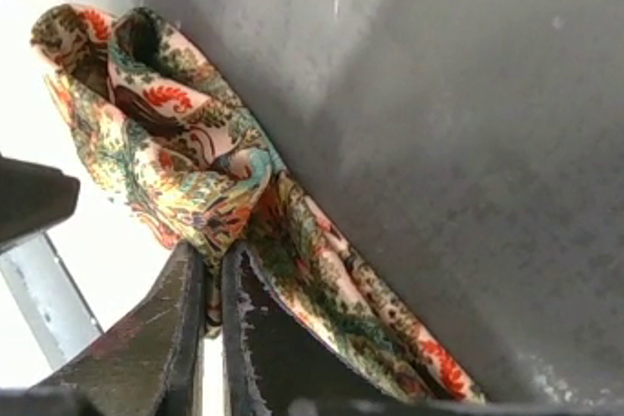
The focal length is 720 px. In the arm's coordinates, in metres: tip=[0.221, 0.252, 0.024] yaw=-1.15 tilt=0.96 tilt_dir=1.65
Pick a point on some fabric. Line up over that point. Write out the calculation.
Fabric: at (165, 134)
Spot straight below the gripper: (269, 229)
Offset right in the picture ~ -0.014 m
Offset up in the picture ~ 0.023 m
Picture right, in the arm's axes = (cos(yaw), sin(yaw)) = (cos(-1.15), sin(-1.15)) = (0.408, -0.913)
Picture up, in the arm's axes = (-sin(yaw), cos(yaw)) = (0.913, 0.408)
Move = offset right * picture right + offset up * picture up = -0.014 * (0.408, -0.913) + 0.023 * (0.913, 0.408) = (0.015, 0.022) m
Target = tip + move = (0.221, 0.252) + (0.015, 0.022) = (0.236, 0.274) m
Distance to move = sqrt(0.015**2 + 0.022**2) = 0.027 m
Lined up before moving (within 0.02 m)? 0.027 >= 0.02, so no
